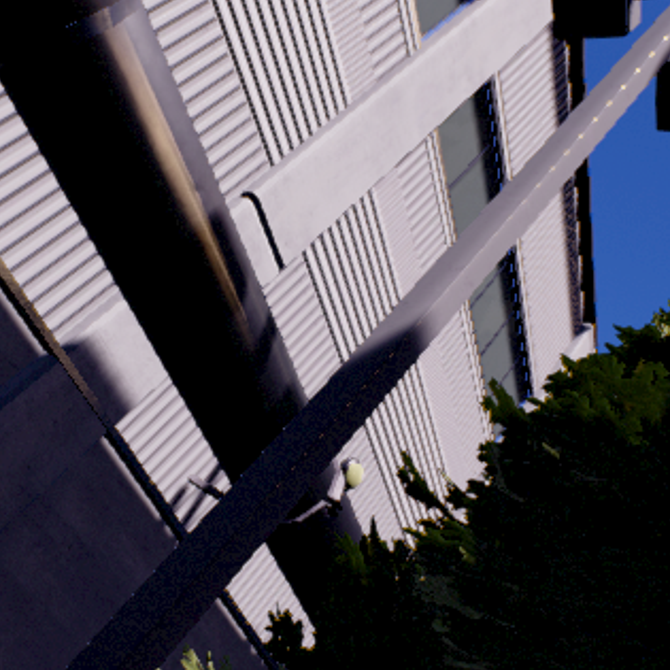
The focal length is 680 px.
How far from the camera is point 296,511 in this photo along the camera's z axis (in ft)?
21.4

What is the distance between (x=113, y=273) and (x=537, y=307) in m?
10.2

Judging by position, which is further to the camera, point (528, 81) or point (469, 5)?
point (528, 81)

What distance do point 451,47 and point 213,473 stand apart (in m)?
6.13

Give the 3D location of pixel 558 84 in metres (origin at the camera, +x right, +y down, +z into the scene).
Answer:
(3.78, -4.31, 11.87)

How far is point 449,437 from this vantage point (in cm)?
1204

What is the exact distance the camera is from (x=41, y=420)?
5613 millimetres

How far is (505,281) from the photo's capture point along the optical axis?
12476 millimetres

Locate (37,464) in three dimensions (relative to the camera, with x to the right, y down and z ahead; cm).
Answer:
(-257, 111, 569)

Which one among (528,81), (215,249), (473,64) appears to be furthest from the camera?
(528,81)

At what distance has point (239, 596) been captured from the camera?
8631mm

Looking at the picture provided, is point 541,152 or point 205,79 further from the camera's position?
point 205,79

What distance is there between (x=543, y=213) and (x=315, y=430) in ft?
35.7

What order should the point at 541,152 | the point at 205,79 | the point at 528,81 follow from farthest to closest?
the point at 528,81, the point at 205,79, the point at 541,152

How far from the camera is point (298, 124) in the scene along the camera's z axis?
7.37 m

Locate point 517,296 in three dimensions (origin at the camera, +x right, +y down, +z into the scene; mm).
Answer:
(3313, -722, 12780)

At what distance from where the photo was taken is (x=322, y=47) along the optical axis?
7357 mm

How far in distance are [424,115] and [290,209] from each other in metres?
2.61

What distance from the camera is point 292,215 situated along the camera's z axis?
7350 millimetres

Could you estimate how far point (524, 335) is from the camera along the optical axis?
13.4 metres

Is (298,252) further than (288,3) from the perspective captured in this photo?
Yes

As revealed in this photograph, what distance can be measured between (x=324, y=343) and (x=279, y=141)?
2664mm

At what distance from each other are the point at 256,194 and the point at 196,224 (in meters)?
2.35
